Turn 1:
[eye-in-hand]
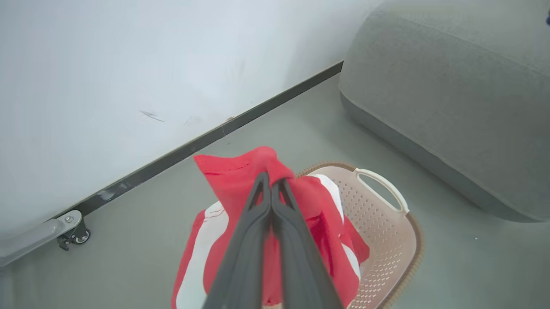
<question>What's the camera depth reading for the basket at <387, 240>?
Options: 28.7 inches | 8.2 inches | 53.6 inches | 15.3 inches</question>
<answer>15.3 inches</answer>
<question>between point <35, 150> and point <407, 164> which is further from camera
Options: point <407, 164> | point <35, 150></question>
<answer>point <407, 164></answer>
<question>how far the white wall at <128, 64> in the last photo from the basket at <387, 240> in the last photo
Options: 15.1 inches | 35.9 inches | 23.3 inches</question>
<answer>23.3 inches</answer>
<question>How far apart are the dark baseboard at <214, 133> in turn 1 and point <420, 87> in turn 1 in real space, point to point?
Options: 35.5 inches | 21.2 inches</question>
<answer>21.2 inches</answer>
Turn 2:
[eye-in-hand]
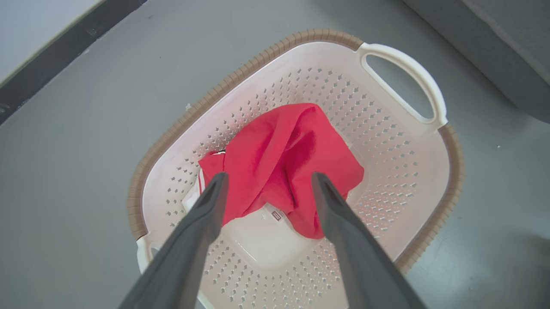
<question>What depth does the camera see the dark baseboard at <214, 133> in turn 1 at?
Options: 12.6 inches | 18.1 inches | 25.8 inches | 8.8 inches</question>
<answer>25.8 inches</answer>
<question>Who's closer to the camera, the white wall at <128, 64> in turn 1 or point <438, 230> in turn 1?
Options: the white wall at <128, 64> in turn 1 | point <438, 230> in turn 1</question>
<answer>the white wall at <128, 64> in turn 1</answer>
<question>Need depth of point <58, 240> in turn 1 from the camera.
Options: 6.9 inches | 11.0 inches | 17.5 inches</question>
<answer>17.5 inches</answer>
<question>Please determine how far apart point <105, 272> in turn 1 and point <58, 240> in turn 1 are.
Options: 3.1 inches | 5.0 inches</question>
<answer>5.0 inches</answer>
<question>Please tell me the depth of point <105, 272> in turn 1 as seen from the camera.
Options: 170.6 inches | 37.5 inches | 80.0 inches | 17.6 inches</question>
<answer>17.6 inches</answer>
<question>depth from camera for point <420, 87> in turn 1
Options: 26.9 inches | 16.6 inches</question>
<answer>16.6 inches</answer>
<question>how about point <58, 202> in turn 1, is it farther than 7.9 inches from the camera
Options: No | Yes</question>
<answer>Yes</answer>
